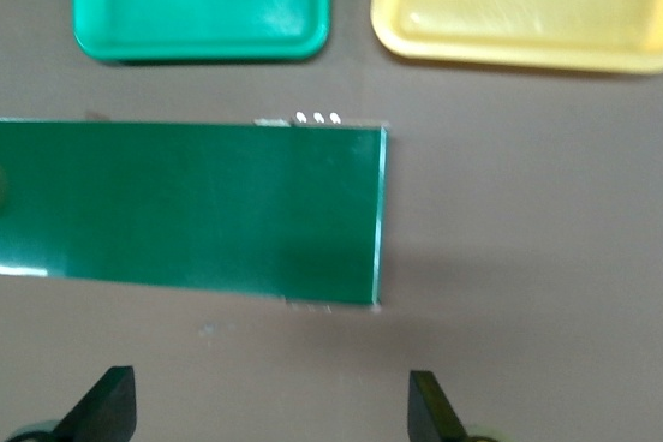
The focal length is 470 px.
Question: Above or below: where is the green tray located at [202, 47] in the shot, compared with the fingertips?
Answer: Above.

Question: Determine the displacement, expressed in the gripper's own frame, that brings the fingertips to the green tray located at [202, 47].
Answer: Left: 8.6 cm, then up: 18.2 cm, then forward: 30.2 cm.

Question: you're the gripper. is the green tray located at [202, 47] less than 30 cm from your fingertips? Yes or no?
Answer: No.

